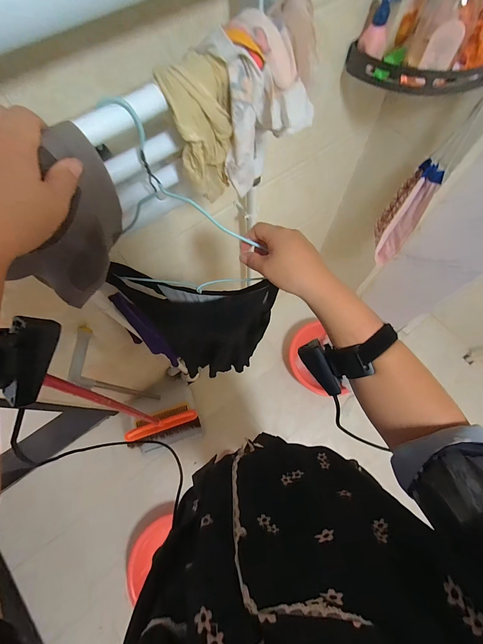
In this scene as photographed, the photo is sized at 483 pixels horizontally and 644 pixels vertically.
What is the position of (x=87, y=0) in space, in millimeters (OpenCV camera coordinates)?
(-141, -295, 258)

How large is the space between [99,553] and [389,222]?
64.73 inches

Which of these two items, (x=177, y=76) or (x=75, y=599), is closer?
(x=177, y=76)

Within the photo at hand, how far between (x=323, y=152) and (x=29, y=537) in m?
1.743

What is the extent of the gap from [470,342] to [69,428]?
74.78 inches

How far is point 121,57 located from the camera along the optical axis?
33.2cm

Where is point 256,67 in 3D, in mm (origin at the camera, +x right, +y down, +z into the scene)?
(15, -242, 269)

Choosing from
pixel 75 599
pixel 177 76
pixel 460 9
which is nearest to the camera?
pixel 177 76

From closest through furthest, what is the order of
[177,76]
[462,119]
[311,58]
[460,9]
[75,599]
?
[177,76] < [311,58] < [460,9] < [462,119] < [75,599]

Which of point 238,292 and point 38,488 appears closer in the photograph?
point 238,292

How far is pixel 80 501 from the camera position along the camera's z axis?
1.199 metres

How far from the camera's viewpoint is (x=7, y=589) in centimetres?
109.1

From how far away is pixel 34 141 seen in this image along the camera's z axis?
8.53 inches

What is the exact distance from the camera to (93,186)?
0.270 metres

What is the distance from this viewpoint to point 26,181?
20.0 cm

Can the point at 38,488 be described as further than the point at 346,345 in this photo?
Yes

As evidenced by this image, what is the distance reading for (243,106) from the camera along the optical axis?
287 millimetres

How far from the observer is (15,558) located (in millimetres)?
1112

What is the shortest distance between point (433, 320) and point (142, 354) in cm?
139.1

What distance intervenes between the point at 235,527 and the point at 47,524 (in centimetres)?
133.1

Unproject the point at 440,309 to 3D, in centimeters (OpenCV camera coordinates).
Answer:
(93.3, -6.0, 132.5)

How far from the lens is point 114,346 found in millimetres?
1120

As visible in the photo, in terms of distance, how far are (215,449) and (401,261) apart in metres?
1.205
